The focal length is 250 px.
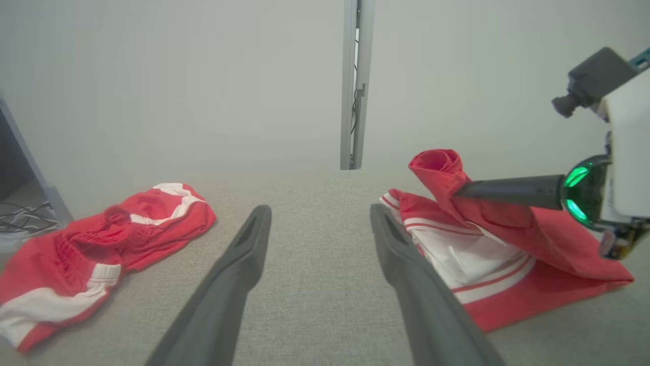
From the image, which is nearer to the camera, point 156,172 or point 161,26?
point 161,26

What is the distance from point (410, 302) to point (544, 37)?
36.75 inches

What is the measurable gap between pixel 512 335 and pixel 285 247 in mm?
225

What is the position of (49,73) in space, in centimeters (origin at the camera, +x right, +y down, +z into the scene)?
(-73.1, -32.0, 61.8)

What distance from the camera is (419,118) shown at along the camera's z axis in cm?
74.5

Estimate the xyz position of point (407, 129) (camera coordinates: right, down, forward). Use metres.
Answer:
(0.254, -0.195, 0.761)

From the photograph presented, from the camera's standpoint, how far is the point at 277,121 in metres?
0.72

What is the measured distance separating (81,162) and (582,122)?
1.58 m

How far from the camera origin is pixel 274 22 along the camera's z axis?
0.60 m

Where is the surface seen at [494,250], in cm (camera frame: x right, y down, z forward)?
(16.5, 5.5, 23.8)

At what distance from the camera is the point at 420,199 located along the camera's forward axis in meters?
0.30

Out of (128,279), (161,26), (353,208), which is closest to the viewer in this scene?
(128,279)

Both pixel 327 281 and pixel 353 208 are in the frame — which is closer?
pixel 327 281

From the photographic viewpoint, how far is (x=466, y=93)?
0.71 metres

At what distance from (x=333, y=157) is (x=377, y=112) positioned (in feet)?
0.60

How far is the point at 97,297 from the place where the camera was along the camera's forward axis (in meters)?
0.22

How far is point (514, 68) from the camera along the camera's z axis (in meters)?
0.68

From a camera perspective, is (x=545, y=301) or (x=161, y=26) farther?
(x=161, y=26)

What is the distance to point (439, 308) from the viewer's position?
61 millimetres

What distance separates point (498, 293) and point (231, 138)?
2.350 ft

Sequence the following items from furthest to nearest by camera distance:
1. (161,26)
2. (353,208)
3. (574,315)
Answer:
1. (161,26)
2. (353,208)
3. (574,315)

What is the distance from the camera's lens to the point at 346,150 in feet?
2.55

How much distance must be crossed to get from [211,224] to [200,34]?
0.54 m
